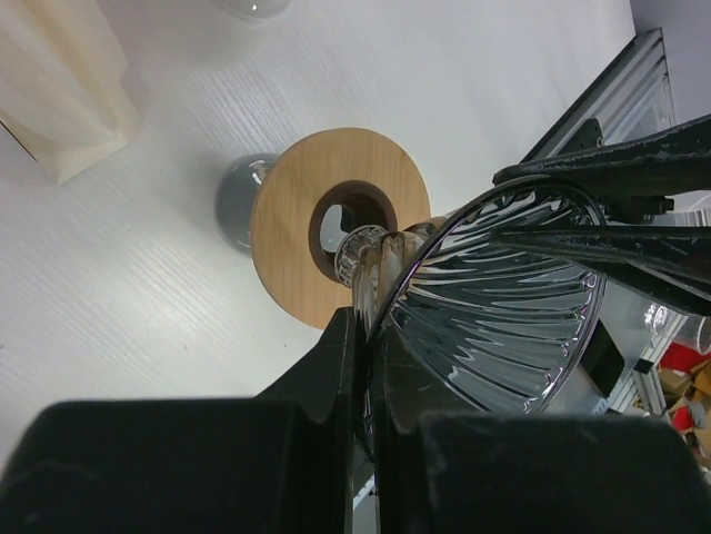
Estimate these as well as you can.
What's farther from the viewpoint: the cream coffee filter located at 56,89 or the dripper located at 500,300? The cream coffee filter
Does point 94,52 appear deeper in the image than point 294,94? No
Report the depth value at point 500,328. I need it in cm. 17.0 centimeters
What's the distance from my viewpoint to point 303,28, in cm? 35.8 centimeters
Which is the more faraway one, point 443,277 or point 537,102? Point 537,102
